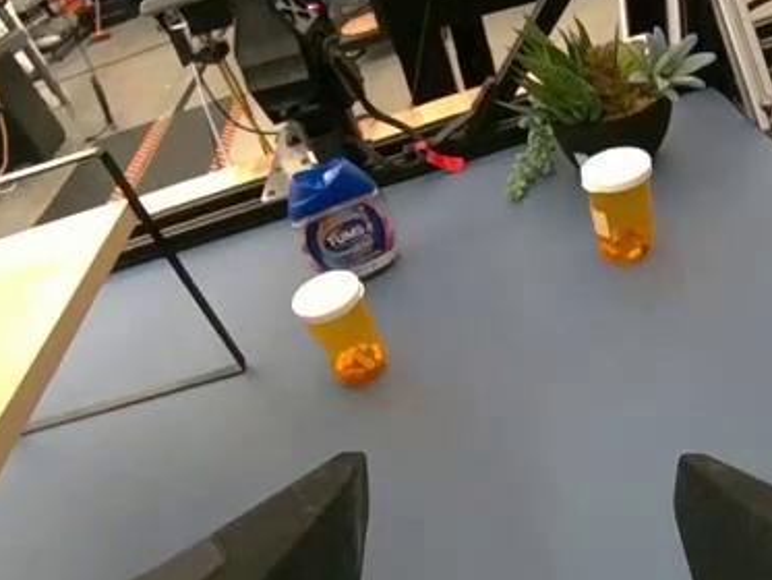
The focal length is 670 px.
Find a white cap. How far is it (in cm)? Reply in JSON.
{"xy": [615, 170], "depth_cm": 43.7}
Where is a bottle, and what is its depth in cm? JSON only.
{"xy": [336, 212], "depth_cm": 50.4}
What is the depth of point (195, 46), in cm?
107.1
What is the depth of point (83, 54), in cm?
420.3
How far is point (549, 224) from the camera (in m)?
0.53
